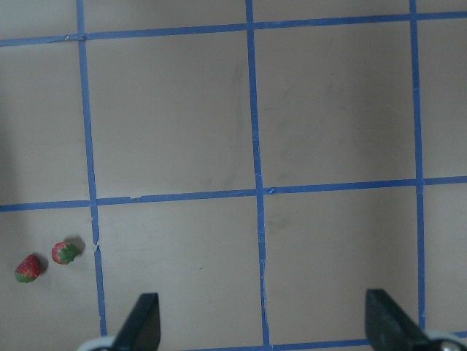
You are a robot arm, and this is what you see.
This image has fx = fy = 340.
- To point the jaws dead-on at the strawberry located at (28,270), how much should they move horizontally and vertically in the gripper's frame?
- 30.5 cm to the left, 10.7 cm down
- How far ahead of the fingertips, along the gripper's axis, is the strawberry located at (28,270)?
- 30.1 cm
